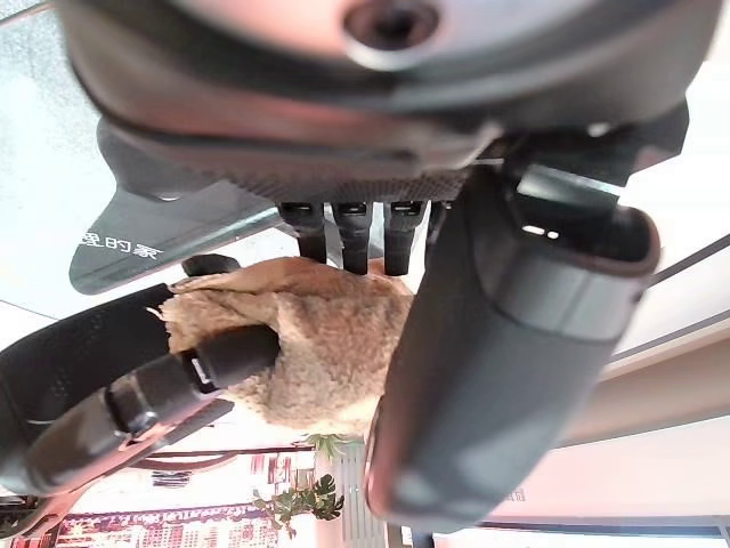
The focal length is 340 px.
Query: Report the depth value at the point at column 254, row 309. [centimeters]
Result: 16.2 cm
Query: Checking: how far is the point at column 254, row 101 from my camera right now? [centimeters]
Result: 4.8 cm
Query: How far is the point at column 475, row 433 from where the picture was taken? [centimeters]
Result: 7.3 cm
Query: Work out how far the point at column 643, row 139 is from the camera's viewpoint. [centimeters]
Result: 5.4 cm
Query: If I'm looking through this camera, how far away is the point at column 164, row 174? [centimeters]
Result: 35.1 cm
